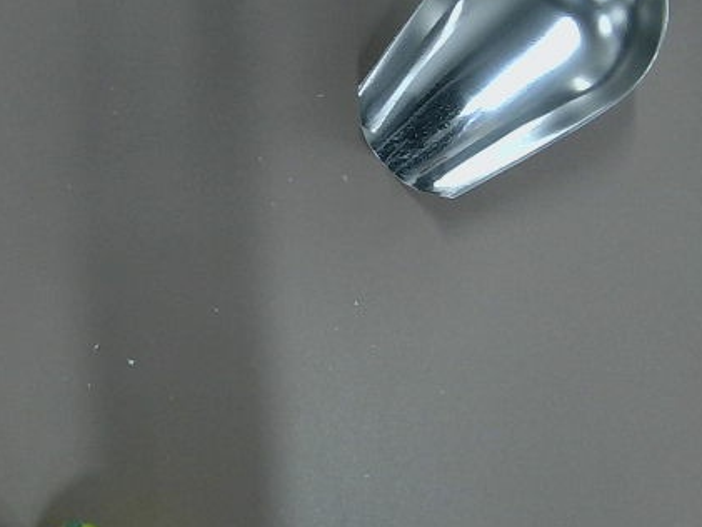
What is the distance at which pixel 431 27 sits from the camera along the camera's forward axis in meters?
0.35

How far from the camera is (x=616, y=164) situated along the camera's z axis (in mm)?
384

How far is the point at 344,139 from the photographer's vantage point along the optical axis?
0.38 metres

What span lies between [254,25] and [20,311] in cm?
18.9

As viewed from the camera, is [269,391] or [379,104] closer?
[379,104]

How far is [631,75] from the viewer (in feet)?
1.13

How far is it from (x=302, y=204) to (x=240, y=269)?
0.05m

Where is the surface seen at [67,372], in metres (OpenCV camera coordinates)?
(-0.146, 0.056, 0.395)

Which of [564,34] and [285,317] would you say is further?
[285,317]

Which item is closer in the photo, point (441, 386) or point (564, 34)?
point (564, 34)

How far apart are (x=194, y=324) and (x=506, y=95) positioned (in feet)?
0.62

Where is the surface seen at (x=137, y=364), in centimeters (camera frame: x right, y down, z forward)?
(-10.9, 5.1, 39.4)

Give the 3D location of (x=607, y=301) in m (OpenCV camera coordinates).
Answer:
(0.127, 0.018, 0.390)

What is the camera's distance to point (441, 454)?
39.8 cm

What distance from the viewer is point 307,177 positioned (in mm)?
385

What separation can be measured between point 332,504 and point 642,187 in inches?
8.72

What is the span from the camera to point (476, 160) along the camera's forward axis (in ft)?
1.19

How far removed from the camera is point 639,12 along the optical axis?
341mm

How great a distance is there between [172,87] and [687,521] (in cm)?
33.6

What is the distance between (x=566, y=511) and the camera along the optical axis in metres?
0.40

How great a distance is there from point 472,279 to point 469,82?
97mm
